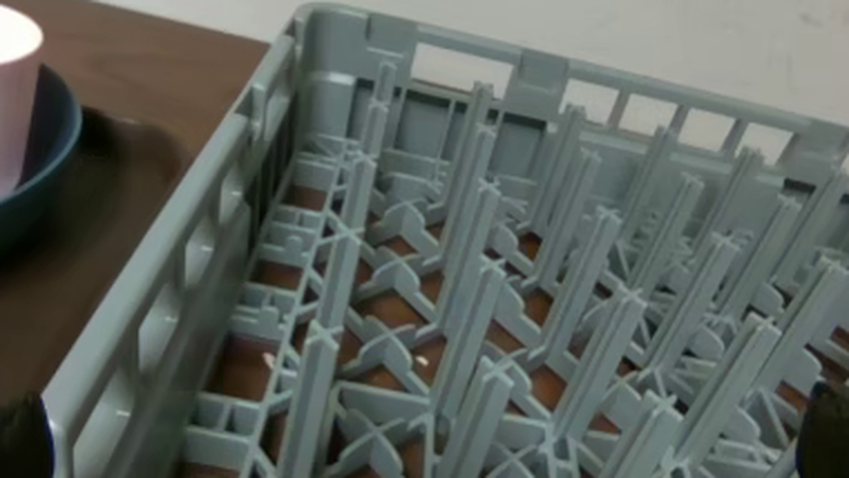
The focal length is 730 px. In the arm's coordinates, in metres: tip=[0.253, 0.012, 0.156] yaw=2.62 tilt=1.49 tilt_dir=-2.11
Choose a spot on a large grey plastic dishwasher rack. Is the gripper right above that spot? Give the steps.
Large grey plastic dishwasher rack: pixel (767, 289)
Where the gripper would land: below the picture
Gap right in the picture ≈ 0.223 m
Gap up in the picture ≈ 0.268 m
Picture right, in the arm's axes = (cos(yaw), sin(yaw)) = (cos(2.62), sin(2.62)) = (-0.867, 0.498)
Picture up, in the arm's axes = (-sin(yaw), cos(yaw)) = (-0.498, -0.867)
Move = gap right × picture right + gap up × picture up = 0.223 × (-0.867, 0.498) + 0.268 × (-0.498, -0.867) = (-0.327, -0.121) m
Goal = tip + move = (0.253, 0.012) + (-0.327, -0.121) = (-0.074, -0.109) m
Length of the move = √((-0.327)² + (-0.121)²) = 0.349 m
Lined up (within 0.02 m)? 0.349 ≥ 0.02, so no
